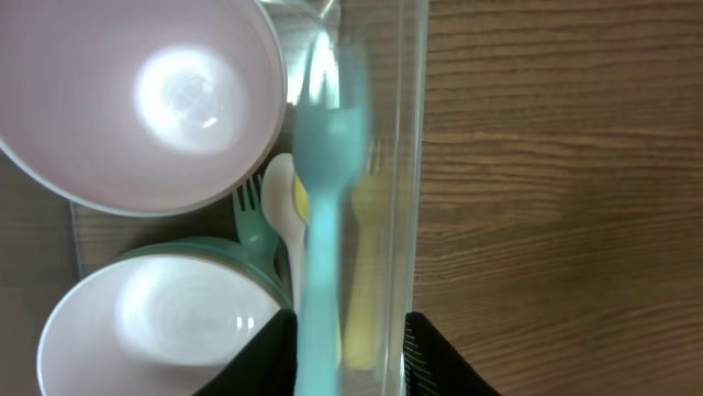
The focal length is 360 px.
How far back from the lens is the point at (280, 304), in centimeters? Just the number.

17.8

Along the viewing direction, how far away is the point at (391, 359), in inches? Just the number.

10.9

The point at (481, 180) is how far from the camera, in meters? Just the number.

0.267

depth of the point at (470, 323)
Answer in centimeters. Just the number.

29.1

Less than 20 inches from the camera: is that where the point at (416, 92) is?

yes

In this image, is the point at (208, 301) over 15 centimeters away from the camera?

yes

